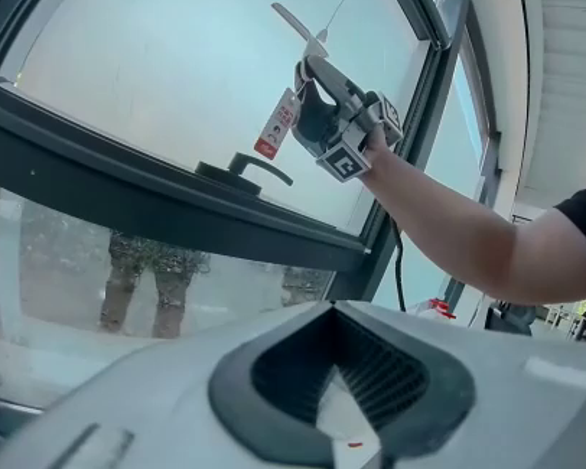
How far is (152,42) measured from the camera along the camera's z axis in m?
0.227

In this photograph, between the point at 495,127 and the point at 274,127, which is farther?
the point at 495,127

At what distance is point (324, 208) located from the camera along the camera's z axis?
53.6cm

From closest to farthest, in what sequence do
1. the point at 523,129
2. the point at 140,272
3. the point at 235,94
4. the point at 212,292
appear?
the point at 235,94 → the point at 140,272 → the point at 212,292 → the point at 523,129

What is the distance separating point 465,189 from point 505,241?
1540 mm

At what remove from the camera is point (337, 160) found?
0.282 metres

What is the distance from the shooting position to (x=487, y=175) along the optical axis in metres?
1.599

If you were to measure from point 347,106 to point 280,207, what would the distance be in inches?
9.02

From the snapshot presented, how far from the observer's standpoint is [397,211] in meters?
0.296

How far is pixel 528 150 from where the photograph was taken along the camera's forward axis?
1534 millimetres

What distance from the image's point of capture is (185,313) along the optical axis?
46.9 centimetres

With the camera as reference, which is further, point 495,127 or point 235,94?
point 495,127

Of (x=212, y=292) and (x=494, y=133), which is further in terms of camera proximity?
(x=494, y=133)

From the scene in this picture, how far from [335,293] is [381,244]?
0.708ft

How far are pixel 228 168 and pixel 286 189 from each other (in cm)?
13.6

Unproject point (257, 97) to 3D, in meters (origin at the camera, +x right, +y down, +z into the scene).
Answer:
(-0.072, -0.245, 0.347)

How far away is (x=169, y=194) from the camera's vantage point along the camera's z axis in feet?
0.920

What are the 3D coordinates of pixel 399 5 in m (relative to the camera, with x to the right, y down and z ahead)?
(0.310, -0.718, 0.396)

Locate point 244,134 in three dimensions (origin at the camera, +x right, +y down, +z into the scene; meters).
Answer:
(-0.092, -0.175, 0.364)

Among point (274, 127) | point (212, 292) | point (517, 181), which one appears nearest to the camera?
point (274, 127)

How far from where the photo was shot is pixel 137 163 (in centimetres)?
25.2

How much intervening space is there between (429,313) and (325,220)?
1158 millimetres

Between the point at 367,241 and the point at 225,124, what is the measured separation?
18.13 inches
